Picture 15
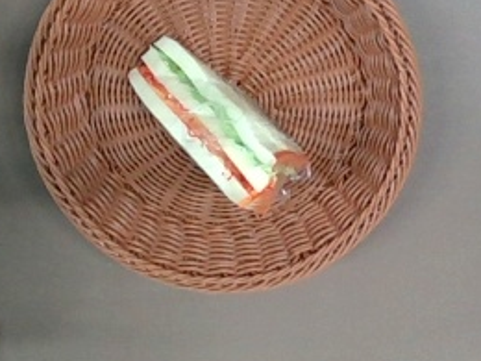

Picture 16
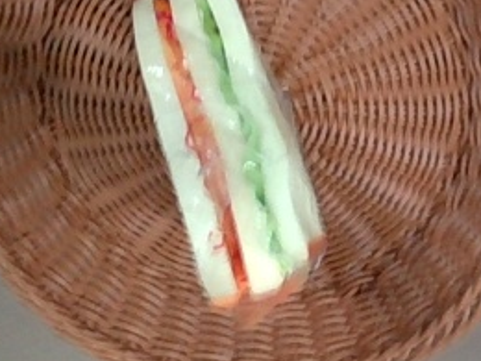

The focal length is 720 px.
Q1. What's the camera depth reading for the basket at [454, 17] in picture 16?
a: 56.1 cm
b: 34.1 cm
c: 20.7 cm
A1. b

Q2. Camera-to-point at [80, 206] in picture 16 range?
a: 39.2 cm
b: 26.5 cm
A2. a

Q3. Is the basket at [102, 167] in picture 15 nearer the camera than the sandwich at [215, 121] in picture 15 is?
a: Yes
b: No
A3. b

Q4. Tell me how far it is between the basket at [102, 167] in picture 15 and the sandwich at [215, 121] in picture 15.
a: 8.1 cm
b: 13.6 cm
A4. b

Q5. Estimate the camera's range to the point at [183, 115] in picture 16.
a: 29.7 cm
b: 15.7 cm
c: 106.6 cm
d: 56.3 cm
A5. a

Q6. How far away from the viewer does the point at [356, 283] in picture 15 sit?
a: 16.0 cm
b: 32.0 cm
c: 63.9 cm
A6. c

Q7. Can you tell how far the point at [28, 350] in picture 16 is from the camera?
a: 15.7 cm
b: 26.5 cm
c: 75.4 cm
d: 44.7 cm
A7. d

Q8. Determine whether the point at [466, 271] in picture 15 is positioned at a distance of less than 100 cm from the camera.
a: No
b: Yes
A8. b

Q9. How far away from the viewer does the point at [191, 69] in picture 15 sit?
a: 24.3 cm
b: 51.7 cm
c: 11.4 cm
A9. b

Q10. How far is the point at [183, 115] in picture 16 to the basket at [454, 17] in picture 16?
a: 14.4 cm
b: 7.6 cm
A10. a

